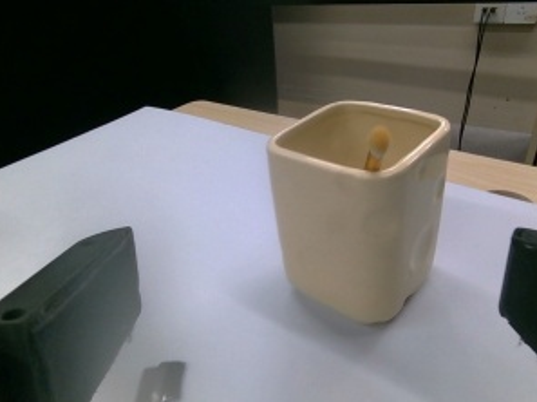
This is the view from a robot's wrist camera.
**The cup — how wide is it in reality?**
3.8 in.

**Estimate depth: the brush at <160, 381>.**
9.0 in.

